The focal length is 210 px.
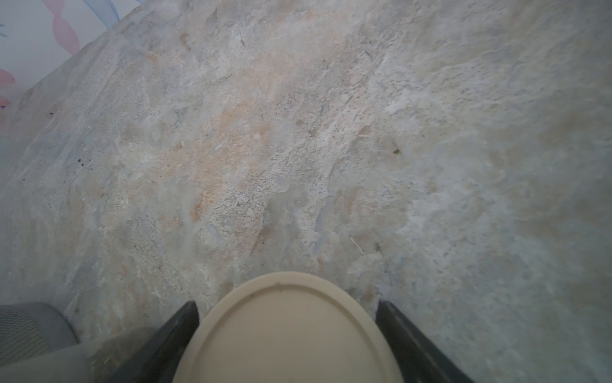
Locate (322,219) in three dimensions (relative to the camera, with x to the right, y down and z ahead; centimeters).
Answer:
(1.9, 1.6, 13.4)

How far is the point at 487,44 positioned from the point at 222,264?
21.2cm

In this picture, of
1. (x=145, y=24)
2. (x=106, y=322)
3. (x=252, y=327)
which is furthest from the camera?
(x=145, y=24)

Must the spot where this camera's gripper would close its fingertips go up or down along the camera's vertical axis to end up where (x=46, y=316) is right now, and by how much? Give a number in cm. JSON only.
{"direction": "down", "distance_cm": 4.7}

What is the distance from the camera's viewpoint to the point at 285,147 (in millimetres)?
156

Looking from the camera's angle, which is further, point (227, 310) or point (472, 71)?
point (472, 71)

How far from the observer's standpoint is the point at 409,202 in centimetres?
12.1

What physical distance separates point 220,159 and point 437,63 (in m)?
0.163

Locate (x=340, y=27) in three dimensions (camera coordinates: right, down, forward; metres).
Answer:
(0.037, -0.120, 0.167)

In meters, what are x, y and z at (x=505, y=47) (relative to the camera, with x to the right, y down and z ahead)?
(0.125, -0.079, 0.126)

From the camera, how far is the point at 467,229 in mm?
110

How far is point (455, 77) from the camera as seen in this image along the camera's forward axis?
131mm

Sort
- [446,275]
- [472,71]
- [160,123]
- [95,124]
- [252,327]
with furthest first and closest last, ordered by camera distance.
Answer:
1. [95,124]
2. [160,123]
3. [472,71]
4. [446,275]
5. [252,327]

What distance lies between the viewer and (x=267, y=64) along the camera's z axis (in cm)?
18.2

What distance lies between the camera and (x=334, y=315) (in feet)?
0.249

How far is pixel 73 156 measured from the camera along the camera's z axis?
23.8cm

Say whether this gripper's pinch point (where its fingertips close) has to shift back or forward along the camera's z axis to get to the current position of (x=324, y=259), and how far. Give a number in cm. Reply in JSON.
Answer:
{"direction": "forward", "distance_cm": 3.2}

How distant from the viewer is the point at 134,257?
17.4 cm

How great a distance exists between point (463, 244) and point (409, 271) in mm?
30

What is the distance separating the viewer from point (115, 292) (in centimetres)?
17.1

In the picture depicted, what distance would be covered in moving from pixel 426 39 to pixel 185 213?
0.208m

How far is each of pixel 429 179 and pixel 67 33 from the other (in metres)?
0.484

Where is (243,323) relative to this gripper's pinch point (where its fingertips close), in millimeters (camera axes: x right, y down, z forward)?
(-19, -6, -17)

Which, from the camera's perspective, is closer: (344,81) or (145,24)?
(344,81)

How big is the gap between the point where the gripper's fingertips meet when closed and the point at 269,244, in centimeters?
5.2

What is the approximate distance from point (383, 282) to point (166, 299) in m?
0.148

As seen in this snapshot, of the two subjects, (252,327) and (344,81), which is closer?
(252,327)
